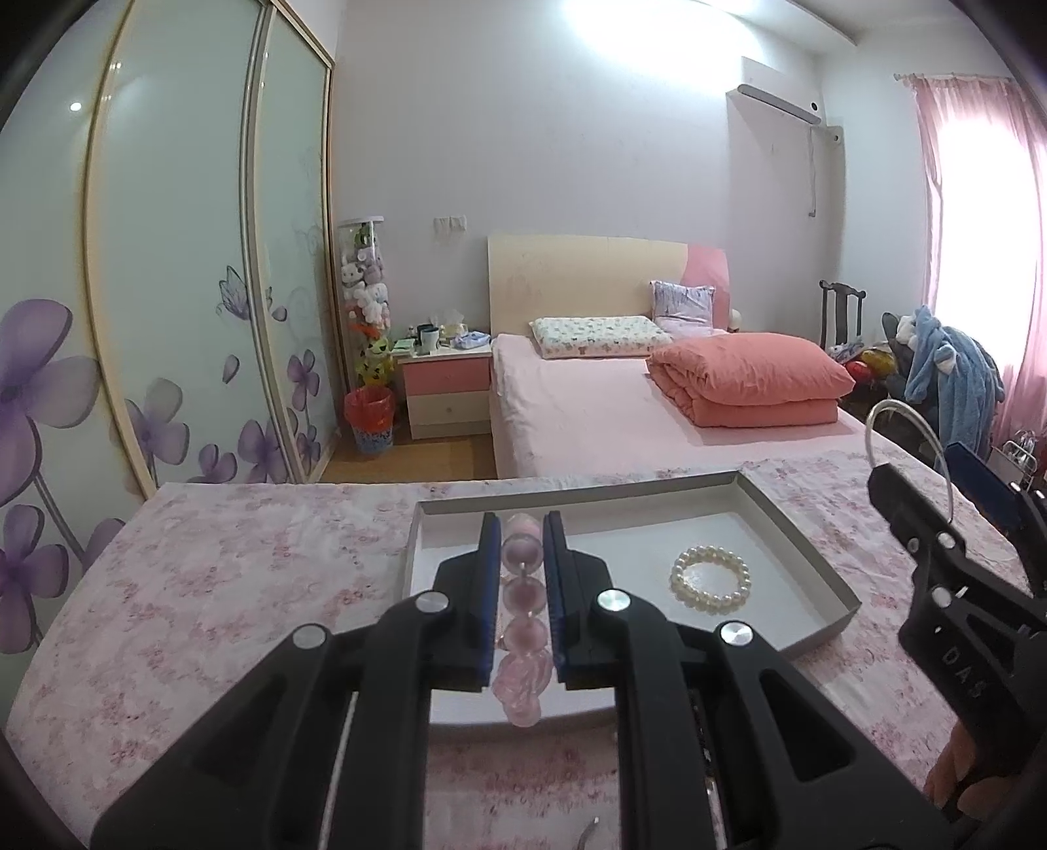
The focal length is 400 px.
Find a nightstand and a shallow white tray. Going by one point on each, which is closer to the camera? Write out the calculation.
Nightstand: pixel (449, 382), depth ~ 194.0 cm
Shallow white tray: pixel (638, 526), depth ~ 35.2 cm
Compare the depths: 35.2 < 194.0
Closer to the camera: shallow white tray
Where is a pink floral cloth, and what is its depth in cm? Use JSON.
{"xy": [212, 573], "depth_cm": 27.4}
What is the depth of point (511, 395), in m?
1.477
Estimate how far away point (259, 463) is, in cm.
123.1
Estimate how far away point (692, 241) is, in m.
2.105
